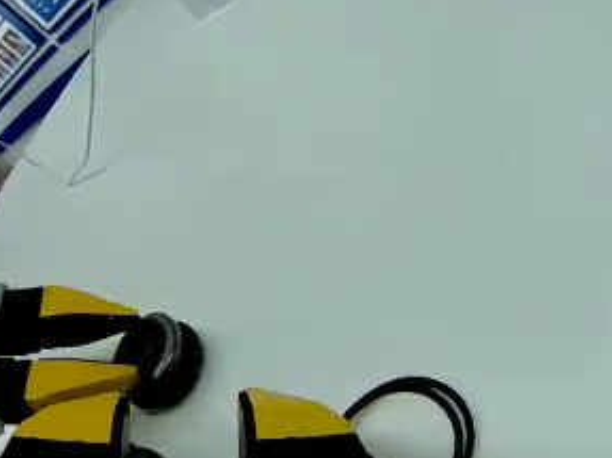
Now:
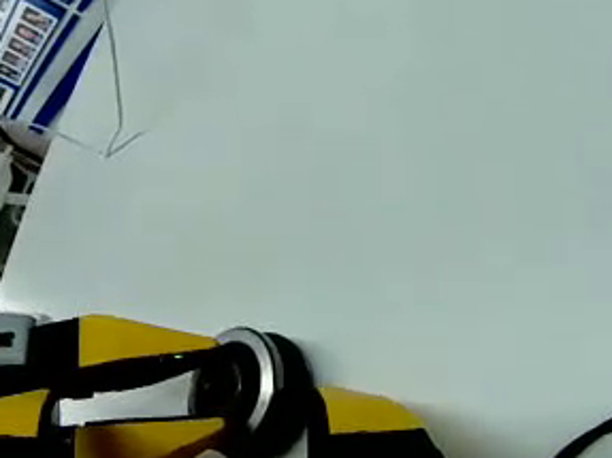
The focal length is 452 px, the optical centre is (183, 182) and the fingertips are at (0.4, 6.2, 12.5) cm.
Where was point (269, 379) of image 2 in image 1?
[171, 349]
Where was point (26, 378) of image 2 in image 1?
out of view
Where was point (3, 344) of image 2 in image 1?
out of view
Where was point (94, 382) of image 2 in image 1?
[50, 338]
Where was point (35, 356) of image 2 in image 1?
[6, 310]
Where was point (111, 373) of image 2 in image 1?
[62, 326]
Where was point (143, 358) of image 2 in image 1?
[86, 315]
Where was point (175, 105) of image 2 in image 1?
[136, 151]
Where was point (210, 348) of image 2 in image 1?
[133, 316]
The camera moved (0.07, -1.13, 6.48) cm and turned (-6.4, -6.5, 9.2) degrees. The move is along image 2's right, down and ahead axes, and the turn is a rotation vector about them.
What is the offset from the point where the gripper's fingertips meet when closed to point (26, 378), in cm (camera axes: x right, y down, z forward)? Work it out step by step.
In image 1: out of view, so can't triangulate
Estimated depth ≈ 14.2 cm
Right of the camera ≈ -5.6 cm
Down from the camera ≈ 6.9 cm
From the fingertips = (right, down, depth) − fingertips = (-5.6, 6.9, 14.2) − (0.4, 6.2, 12.5) = (-6.0, 0.7, 1.7) cm
Between the fingers? no
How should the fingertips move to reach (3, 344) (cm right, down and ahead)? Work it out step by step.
In image 1: out of view, so can't triangulate
Estimated depth ≈ 15.6 cm
Right of the camera ≈ -7.0 cm
Down from the camera ≈ 6.2 cm
From the fingertips = (right, down, depth) − fingertips = (-7.0, 6.2, 15.6) − (0.4, 6.2, 12.5) = (-7.4, 0.0, 3.1) cm
Between the fingers? no
